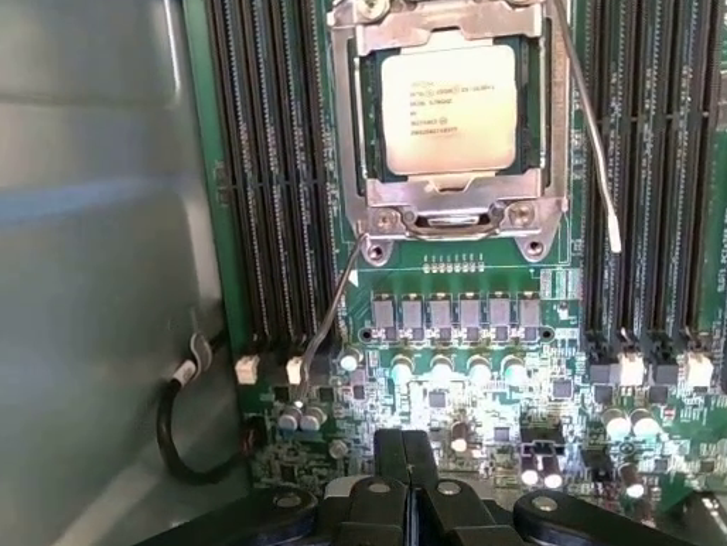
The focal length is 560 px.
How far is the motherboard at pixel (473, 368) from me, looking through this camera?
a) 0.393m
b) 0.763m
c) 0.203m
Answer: c) 0.203m
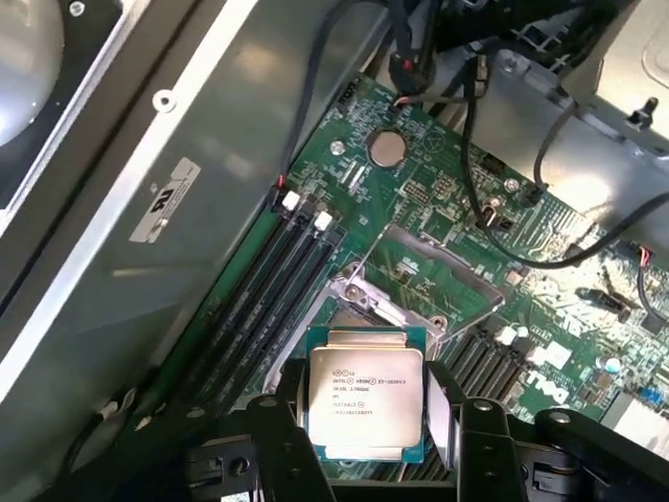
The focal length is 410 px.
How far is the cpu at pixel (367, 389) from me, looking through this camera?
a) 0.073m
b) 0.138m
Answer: b) 0.138m
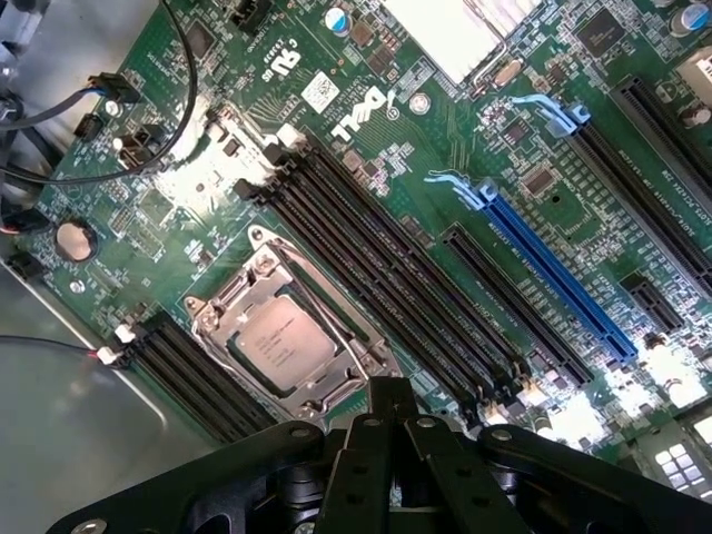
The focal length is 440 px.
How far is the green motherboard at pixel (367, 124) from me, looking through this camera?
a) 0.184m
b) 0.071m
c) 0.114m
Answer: a) 0.184m
